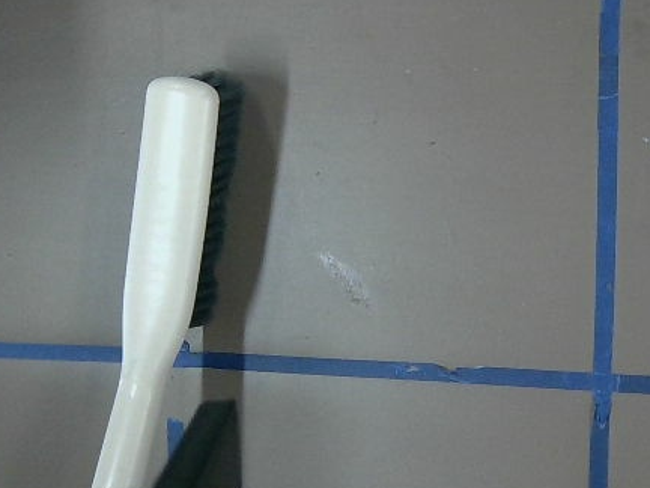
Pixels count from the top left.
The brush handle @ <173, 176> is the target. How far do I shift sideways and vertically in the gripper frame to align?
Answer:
left by 0.12 meters, up by 0.03 meters
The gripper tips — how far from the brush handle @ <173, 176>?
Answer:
0.23 meters
